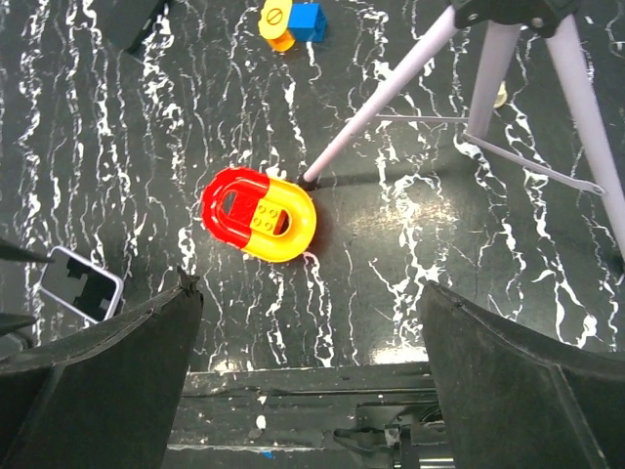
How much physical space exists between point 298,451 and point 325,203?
0.31 metres

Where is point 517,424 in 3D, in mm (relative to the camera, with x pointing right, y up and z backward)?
(42, -39, -79)

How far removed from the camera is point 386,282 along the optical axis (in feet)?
1.49

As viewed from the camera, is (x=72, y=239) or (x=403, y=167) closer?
(x=403, y=167)

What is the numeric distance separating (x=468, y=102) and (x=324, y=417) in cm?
41.1

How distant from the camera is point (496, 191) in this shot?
1.388 feet

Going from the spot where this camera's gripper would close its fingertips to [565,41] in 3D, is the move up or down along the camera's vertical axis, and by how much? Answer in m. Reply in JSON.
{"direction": "up", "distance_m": 0.121}

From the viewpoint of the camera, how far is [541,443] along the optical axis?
0.07 metres

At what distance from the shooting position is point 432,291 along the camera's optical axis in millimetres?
135

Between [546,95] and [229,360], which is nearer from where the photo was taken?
[546,95]

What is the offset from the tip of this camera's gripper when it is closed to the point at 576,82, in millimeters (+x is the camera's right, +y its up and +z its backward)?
(150, 107, -64)

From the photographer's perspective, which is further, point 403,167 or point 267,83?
point 267,83

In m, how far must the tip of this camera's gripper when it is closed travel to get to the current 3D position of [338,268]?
0.33

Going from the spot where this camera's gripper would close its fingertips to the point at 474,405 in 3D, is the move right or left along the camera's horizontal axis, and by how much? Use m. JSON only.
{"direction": "right", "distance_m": 0.044}

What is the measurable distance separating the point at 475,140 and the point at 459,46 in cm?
14.1

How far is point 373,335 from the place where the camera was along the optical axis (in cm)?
45.3

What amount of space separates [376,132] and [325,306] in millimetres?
223

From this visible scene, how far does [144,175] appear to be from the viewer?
0.58 meters

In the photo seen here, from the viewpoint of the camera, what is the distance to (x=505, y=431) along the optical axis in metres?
0.08

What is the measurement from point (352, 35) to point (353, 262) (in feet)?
0.96

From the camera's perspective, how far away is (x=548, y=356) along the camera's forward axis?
7.6 cm

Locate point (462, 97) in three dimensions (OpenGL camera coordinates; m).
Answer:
(0.174, 0.164, -0.442)

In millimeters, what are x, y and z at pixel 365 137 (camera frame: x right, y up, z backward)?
(65, 125, -475)

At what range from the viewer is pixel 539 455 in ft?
0.24

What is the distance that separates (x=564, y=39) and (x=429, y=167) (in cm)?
25.5

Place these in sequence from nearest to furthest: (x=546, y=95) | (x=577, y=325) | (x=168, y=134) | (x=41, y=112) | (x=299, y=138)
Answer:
1. (x=577, y=325)
2. (x=546, y=95)
3. (x=299, y=138)
4. (x=168, y=134)
5. (x=41, y=112)

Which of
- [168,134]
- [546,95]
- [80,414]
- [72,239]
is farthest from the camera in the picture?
[72,239]
